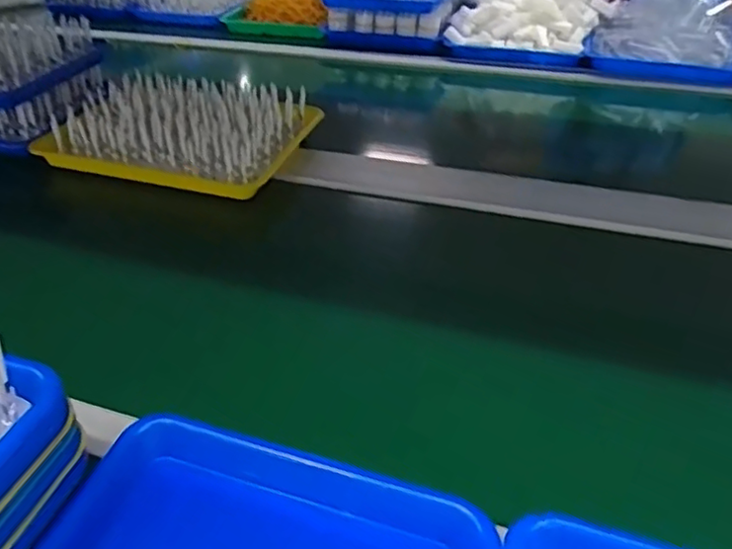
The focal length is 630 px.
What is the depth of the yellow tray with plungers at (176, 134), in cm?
84.8
